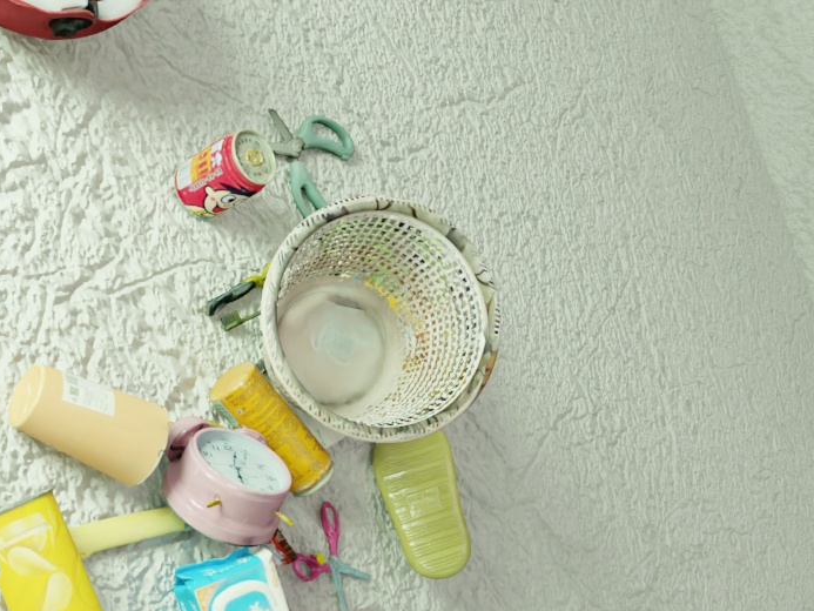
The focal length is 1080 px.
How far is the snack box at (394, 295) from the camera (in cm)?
126.0
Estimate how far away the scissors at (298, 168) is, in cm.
129.8
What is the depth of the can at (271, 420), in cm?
109.9
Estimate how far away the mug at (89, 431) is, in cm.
93.1
